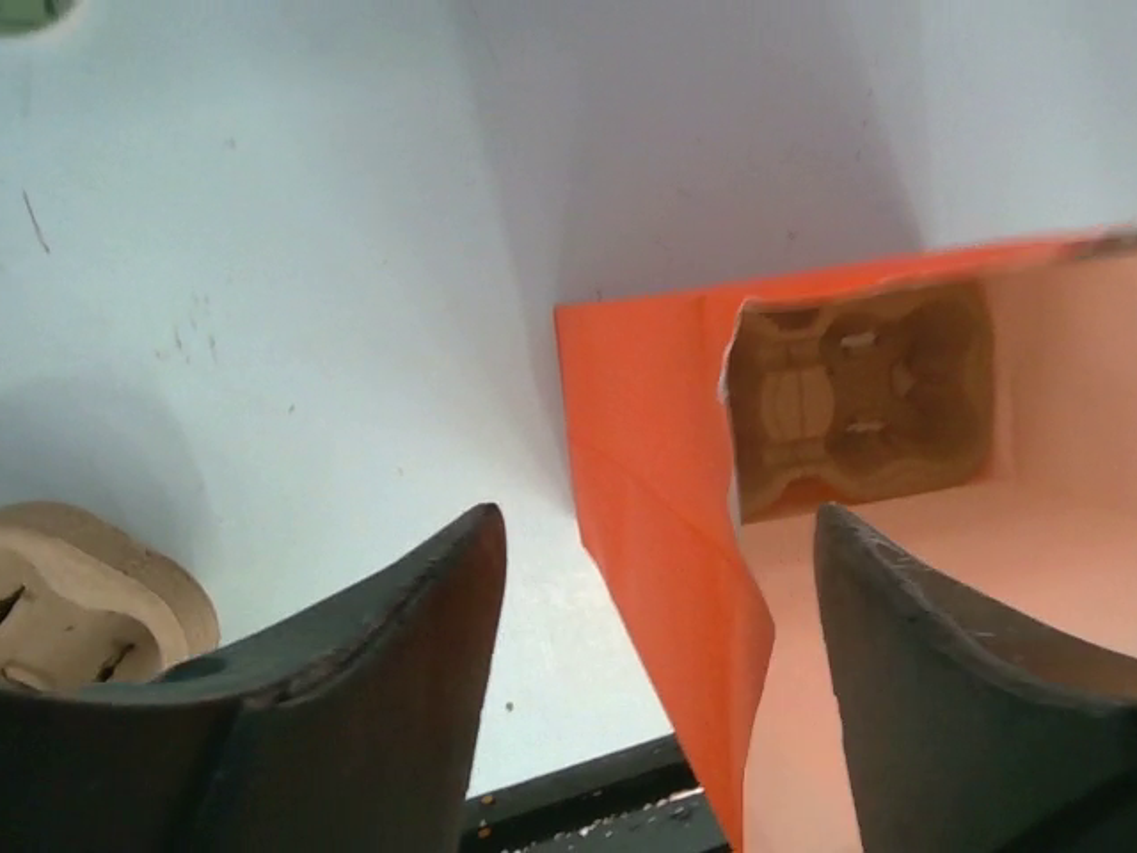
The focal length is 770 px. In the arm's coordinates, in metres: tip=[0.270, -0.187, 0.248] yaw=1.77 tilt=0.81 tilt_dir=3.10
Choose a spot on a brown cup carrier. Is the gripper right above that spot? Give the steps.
Brown cup carrier: at (38, 626)
Where the gripper would land: (548, 419)
Error right in the image ~ -0.210 m
Error up in the image ~ -0.077 m
Image right, in the arm's axes = (cos(yaw), sin(yaw)) = (cos(1.77), sin(1.77)) = (-0.198, 0.980)
Image up, in the arm's axes = (-sin(yaw), cos(yaw)) = (-0.980, -0.198)
Move = error right * image right + error up * image up = -0.210 * (-0.198, 0.980) + (-0.077) * (-0.980, -0.198) = (0.117, -0.191) m
New position = tip + move = (0.270, -0.187) + (0.117, -0.191) = (0.387, -0.378) m
Distance to move = sqrt(0.117**2 + (-0.191)**2) = 0.224 m
Lined up (within 0.02 m)? 0.224 >= 0.02, so no
